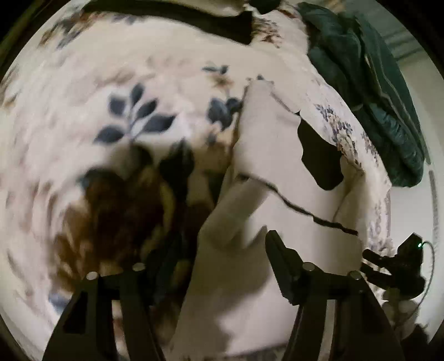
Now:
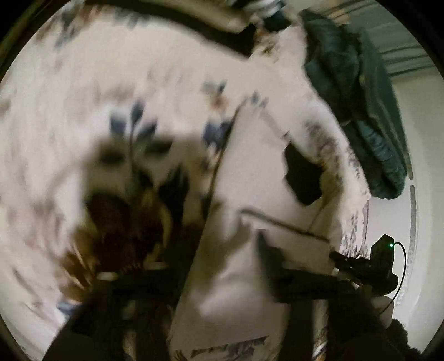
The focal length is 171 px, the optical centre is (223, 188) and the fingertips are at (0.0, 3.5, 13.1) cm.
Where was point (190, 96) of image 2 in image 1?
[192, 78]
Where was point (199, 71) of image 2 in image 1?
[199, 57]
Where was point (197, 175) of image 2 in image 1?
[202, 152]
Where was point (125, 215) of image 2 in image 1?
[122, 195]
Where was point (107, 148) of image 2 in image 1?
[106, 127]
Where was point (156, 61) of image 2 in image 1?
[155, 50]
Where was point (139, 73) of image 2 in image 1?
[138, 60]
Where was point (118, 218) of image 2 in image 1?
[113, 198]
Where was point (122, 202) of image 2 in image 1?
[119, 181]
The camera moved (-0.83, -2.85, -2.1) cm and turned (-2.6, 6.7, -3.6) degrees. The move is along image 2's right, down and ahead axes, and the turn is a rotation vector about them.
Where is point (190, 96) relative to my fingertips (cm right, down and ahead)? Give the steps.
In image 1: (192, 78)
Lens distortion: too large to triangulate
Depth by eye ≈ 17.0 cm
Right of the camera ≈ -3.7 cm
Down from the camera ≈ -10.4 cm
Offset = (right, down, depth) - fingertips = (-3.7, -10.4, 17.0) - (0.0, 3.5, 13.1) = (-3.7, -13.9, 3.9) cm
Would closing now pinch that exact spot? no
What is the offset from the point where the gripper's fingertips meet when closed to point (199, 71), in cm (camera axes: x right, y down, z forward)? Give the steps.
In image 1: (199, 57)
Lens distortion: too large to triangulate
Depth by eye ≈ 17.8 cm
Right of the camera ≈ -3.0 cm
Down from the camera ≈ -14.9 cm
Offset = (right, down, depth) - fingertips = (-3.0, -14.9, 17.8) - (0.0, 3.5, 13.1) = (-3.0, -18.4, 4.7) cm
Would closing now pinch that exact spot? no
